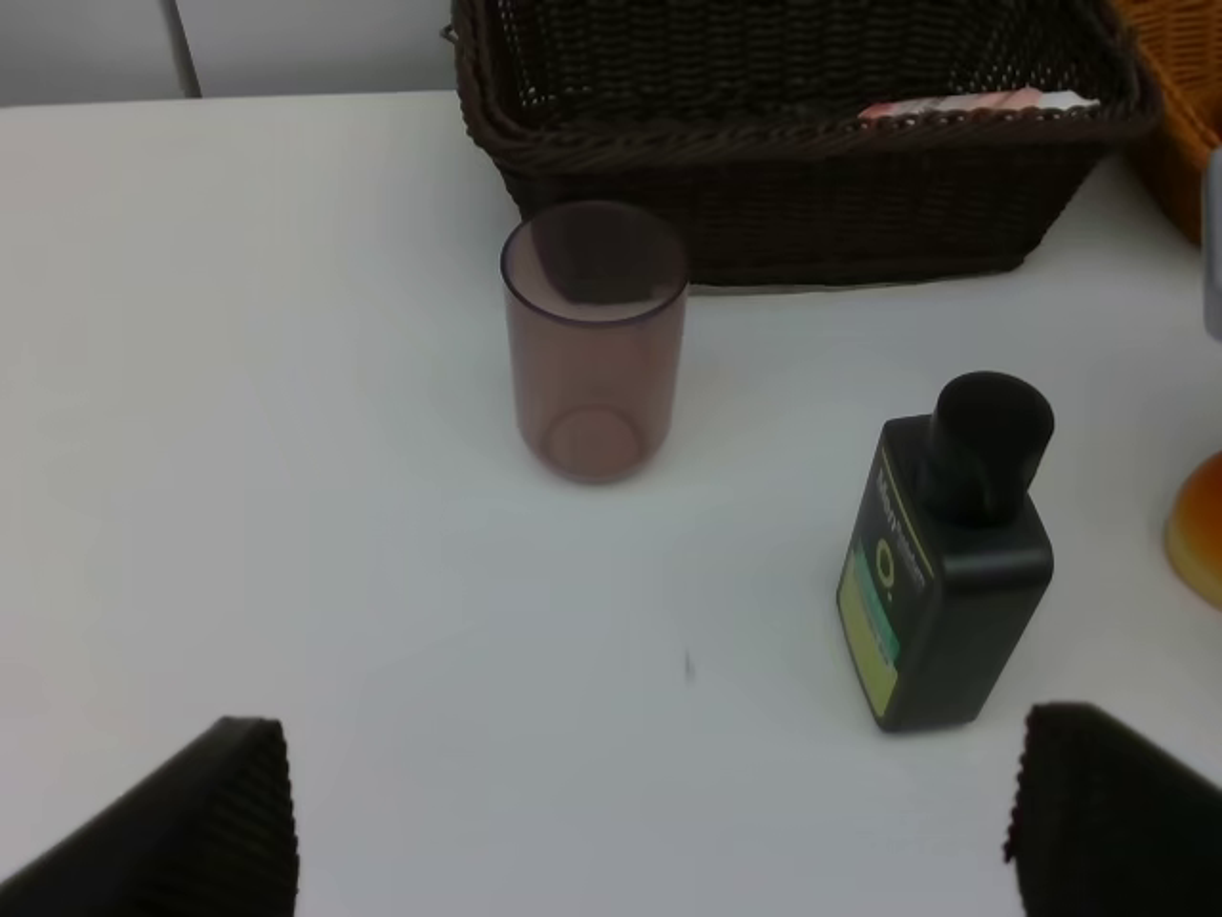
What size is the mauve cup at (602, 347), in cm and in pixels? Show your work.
Real span ≈ 10.8 cm
Edge pixels: (587, 203), (616, 479)
Apparent span = √((616 - 587)² + (479 - 203)²) = 278 px
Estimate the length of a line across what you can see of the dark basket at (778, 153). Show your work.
Real span ≈ 26.5 cm
Edge pixels: (476, 142), (1123, 142)
Apparent span = 1123 - 476 = 647 px
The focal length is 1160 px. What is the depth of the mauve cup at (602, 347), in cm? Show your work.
Distance = focal length × real span / apparent span = 1160 × 10.8 / 278 = 45.1 cm
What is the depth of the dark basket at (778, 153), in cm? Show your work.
Distance = focal length × real span / apparent span = 1160 × 26.5 / 647 = 47.5 cm
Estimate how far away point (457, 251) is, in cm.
56.0
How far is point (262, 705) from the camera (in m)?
0.405
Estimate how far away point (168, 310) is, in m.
0.527
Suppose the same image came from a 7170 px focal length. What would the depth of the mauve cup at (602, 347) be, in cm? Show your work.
Distance = focal length × real span / apparent span = 7170 × 10.8 / 278 = 278.5 cm
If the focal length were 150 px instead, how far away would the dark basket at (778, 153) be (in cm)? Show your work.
Distance = focal length × real span / apparent span = 150 × 26.5 / 647 = 6.1 cm
